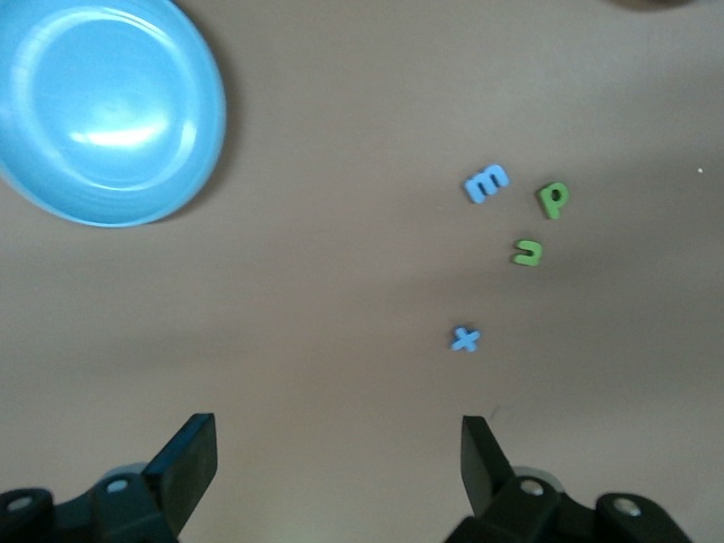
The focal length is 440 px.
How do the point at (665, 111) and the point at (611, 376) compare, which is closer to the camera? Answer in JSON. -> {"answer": "point at (665, 111)"}
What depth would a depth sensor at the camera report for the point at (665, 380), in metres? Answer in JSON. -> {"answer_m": 0.482}
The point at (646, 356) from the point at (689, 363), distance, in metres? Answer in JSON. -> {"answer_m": 0.053}
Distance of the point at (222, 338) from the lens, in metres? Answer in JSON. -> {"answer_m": 0.431}
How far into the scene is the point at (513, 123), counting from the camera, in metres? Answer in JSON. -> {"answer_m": 0.402}
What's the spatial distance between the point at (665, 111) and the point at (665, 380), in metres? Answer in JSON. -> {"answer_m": 0.285}
